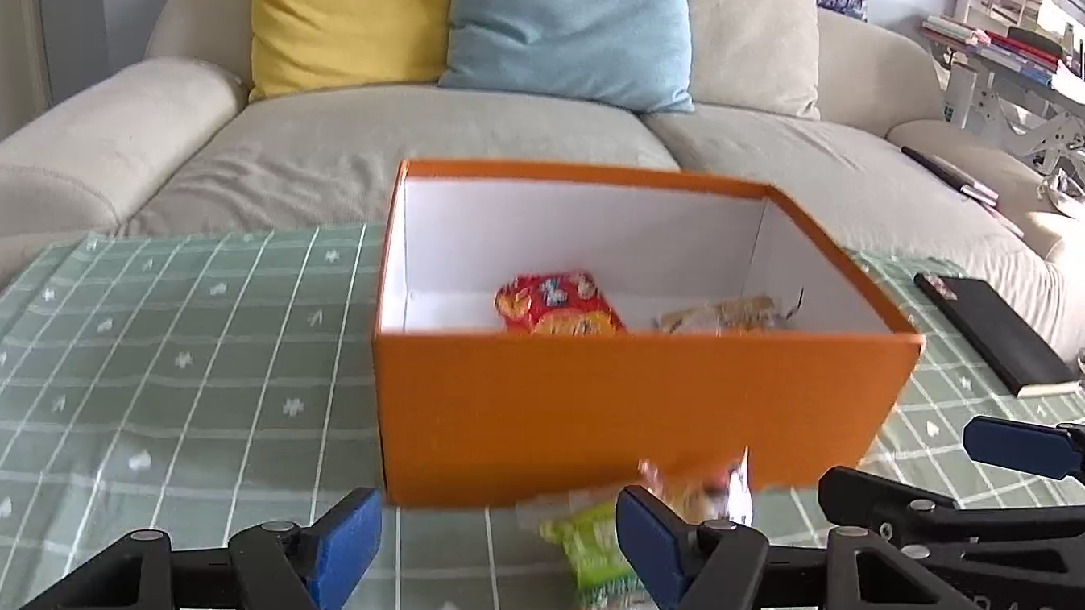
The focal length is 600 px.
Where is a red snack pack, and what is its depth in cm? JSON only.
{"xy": [555, 301], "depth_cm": 43.2}
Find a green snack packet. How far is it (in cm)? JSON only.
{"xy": [591, 552], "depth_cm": 25.4}
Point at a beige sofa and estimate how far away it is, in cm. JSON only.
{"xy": [415, 140], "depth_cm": 74.4}
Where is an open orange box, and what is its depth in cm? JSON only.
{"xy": [616, 413], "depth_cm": 27.9}
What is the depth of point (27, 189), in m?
0.570
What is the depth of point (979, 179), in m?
0.944
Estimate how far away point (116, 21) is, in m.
1.130
